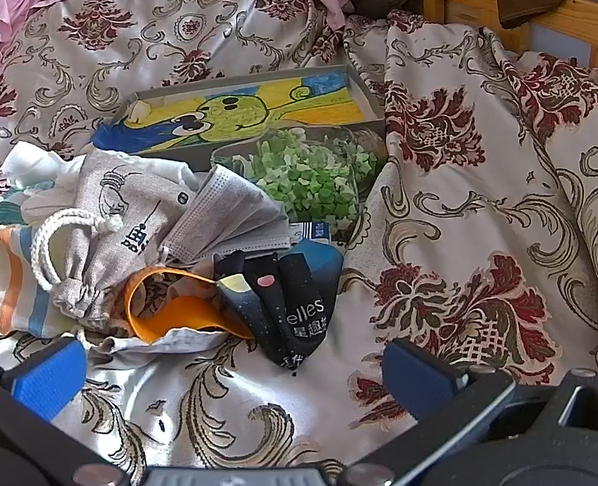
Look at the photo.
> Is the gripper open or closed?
It's open
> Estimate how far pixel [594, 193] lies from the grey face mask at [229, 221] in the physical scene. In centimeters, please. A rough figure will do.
It comes to 29 cm.
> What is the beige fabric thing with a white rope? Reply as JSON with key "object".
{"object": "drawstring pouch"}
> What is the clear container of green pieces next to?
It is next to a shallow grey tray holding a colourful cartoon picture.
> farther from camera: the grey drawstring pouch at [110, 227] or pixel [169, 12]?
Looks like pixel [169, 12].
